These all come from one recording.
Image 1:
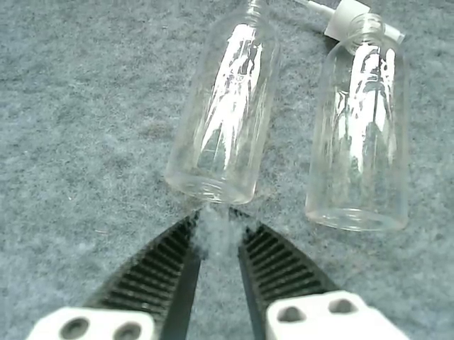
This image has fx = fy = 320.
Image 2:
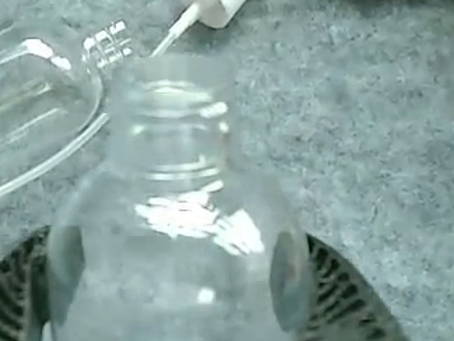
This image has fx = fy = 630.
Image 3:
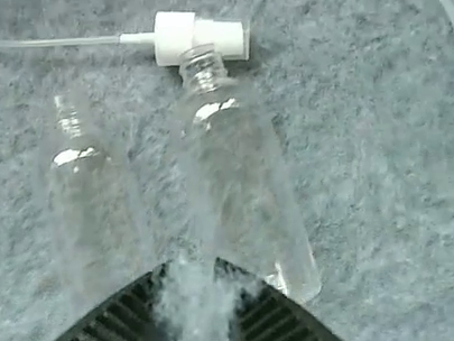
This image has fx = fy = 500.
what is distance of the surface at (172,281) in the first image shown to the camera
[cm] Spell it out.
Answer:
nine centimetres
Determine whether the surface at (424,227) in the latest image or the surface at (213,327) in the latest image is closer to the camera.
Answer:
the surface at (213,327) in the latest image
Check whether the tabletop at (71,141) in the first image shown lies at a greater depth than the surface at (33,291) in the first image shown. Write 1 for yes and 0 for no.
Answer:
1
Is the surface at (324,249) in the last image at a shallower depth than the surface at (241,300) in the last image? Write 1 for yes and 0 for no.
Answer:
0
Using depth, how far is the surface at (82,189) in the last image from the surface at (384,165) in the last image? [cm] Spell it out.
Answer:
fourteen centimetres
